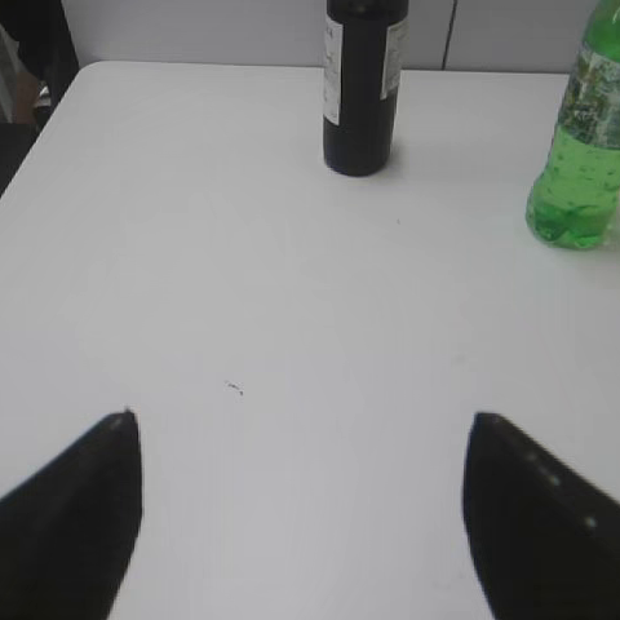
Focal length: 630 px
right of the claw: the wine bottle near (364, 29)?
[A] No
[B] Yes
B
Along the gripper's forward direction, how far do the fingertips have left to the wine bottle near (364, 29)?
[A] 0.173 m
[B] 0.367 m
B
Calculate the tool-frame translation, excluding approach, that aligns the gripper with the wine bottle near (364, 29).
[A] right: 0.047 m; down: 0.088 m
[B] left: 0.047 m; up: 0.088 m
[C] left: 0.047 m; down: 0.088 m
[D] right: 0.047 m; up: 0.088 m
D
